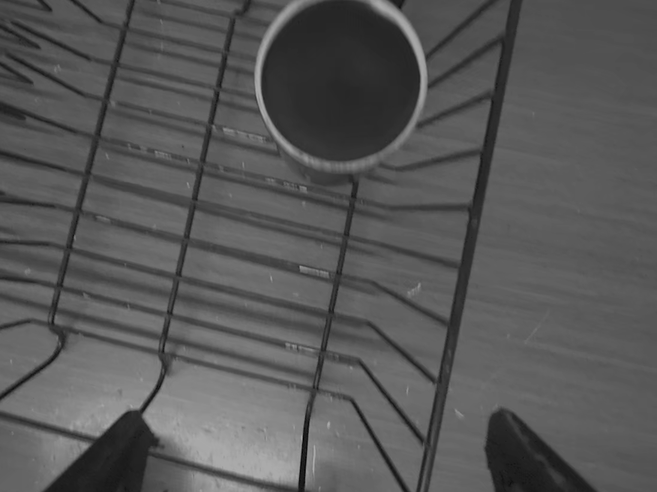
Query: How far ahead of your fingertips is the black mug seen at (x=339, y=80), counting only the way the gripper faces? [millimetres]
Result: 130 millimetres.
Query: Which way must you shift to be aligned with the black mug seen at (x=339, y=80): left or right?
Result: Right.
